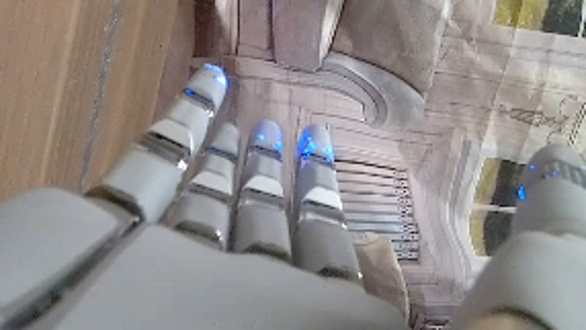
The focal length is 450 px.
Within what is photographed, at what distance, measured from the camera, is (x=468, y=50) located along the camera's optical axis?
0.656m

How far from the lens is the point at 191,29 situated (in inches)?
24.84

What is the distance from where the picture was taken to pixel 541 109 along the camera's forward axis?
667 mm

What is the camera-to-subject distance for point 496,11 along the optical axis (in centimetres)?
63.4

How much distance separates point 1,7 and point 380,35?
54.1 centimetres

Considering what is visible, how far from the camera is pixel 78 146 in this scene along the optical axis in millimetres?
392

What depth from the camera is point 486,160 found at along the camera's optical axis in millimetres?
718

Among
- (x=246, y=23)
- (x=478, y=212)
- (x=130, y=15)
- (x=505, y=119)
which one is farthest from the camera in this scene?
(x=478, y=212)

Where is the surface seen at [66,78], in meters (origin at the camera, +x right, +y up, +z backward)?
(-0.160, 0.057, -0.328)

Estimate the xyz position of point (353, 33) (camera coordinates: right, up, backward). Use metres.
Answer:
(0.093, 0.186, -0.688)

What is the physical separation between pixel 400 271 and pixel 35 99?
545mm

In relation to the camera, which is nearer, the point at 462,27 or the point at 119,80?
the point at 119,80

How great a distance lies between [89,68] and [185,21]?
283mm

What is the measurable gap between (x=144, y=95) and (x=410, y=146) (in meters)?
0.407

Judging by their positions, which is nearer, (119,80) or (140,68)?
(119,80)

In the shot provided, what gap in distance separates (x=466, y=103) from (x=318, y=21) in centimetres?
25.5

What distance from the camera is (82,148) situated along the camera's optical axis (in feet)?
1.320

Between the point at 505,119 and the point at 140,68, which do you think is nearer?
the point at 140,68

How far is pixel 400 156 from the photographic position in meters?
0.724

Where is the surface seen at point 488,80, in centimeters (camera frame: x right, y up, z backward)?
(29.4, 11.7, -66.6)

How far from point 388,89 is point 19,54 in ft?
1.773

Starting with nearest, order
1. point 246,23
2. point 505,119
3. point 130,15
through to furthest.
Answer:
point 130,15, point 246,23, point 505,119

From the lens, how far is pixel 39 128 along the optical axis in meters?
0.306
